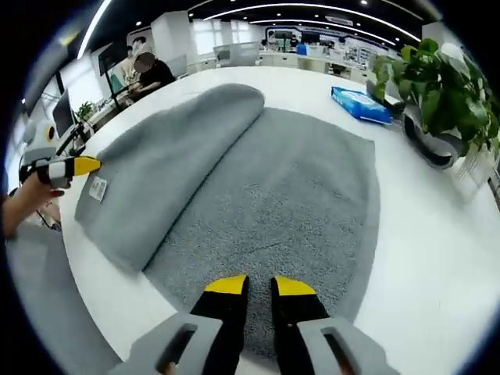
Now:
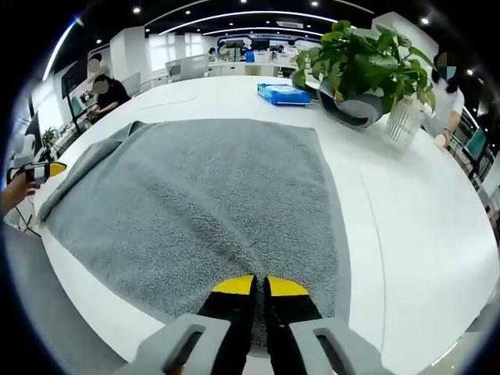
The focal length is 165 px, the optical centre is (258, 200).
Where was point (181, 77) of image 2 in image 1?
[230, 63]
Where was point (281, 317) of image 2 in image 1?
on the gripper
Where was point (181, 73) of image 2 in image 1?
[230, 59]
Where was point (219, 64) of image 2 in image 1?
[270, 53]
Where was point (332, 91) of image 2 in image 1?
[420, 120]
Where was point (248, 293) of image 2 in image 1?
on the gripper
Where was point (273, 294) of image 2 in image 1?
on the gripper
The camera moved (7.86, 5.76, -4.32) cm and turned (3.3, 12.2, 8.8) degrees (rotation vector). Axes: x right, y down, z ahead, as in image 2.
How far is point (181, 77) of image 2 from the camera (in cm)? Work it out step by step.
Same point in image 1: (230, 63)
Lens distortion: too large to triangulate
Depth by eye ≈ 175.4 cm
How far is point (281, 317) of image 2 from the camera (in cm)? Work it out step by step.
Same point in image 1: it moves with the camera, so can't triangulate
Depth by eye ≈ 6.4 cm
